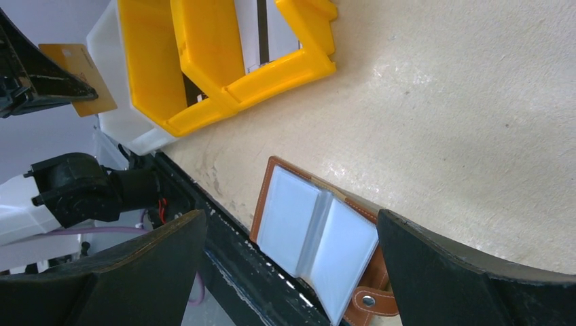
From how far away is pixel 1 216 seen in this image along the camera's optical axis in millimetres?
321

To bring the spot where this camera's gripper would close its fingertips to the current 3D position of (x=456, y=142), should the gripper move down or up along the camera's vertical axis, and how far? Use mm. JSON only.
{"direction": "up", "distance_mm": 43}

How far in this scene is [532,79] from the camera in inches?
6.83

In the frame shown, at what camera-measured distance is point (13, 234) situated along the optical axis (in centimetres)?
33.8

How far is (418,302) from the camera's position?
99mm

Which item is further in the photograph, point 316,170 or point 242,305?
point 242,305

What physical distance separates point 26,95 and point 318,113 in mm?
271

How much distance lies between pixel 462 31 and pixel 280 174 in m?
0.190

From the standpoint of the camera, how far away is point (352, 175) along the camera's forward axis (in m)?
0.257

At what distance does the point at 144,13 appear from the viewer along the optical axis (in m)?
0.360

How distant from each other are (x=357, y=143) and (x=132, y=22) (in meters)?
0.305

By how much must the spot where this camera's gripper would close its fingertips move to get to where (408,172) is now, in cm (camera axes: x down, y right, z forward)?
(-2.2, 9.0, 7.7)

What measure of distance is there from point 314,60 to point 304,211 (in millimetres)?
134

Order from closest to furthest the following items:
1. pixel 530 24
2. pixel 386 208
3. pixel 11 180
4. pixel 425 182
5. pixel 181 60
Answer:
pixel 530 24, pixel 425 182, pixel 386 208, pixel 181 60, pixel 11 180

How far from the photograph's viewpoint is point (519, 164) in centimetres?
18.1

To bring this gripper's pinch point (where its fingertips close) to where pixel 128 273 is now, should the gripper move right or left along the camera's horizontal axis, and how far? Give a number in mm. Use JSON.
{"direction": "left", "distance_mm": 42}

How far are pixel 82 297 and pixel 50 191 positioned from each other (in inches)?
14.64

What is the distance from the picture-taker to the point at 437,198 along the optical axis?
0.700 ft

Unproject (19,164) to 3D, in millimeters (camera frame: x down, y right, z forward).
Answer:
(-6, -538, 571)

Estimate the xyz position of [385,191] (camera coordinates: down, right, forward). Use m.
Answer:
(0.020, 0.074, 0.239)

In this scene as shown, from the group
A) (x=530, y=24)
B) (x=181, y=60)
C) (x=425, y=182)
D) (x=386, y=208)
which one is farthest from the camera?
(x=181, y=60)

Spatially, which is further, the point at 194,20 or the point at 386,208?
the point at 194,20

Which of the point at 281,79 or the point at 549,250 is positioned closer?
the point at 549,250

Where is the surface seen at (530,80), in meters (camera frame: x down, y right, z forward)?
(-0.052, 0.142, 0.174)

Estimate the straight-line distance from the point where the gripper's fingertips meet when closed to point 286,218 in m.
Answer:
0.148

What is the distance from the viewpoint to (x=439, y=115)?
208mm

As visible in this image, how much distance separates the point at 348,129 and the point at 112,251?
20.5 centimetres
